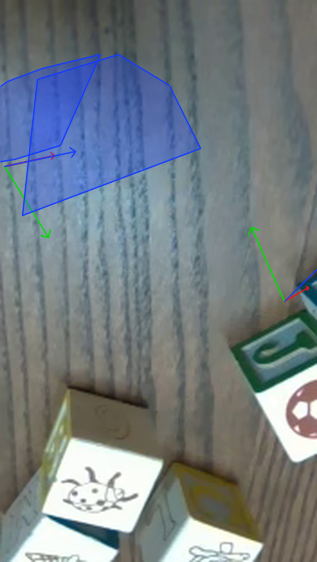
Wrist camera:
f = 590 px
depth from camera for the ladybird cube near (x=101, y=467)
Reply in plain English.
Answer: It's roughly 180mm from the lens.
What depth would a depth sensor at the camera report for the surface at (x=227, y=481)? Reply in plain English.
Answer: Looks like 229mm.
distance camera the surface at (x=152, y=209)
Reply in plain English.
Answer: The surface at (x=152, y=209) sits about 185mm away.
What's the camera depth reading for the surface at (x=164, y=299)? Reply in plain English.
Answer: About 197mm from the camera.
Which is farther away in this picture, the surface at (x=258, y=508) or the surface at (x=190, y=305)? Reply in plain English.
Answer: the surface at (x=258, y=508)
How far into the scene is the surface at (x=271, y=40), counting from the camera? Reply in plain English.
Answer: The surface at (x=271, y=40) sits about 173mm away.
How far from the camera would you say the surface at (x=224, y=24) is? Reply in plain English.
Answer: The camera is 168mm from the surface at (x=224, y=24).
